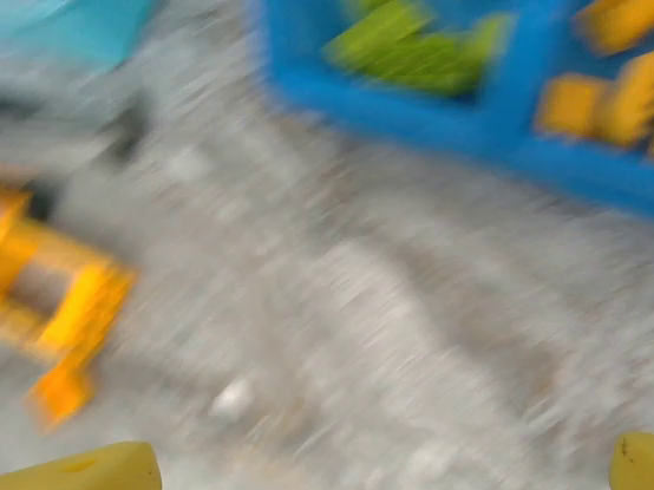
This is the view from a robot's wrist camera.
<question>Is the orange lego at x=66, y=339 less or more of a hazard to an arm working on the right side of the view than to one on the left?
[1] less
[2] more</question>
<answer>1</answer>
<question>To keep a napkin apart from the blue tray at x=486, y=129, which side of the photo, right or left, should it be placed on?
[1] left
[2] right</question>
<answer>1</answer>
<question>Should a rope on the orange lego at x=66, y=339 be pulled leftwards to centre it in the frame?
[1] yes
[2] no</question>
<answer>2</answer>
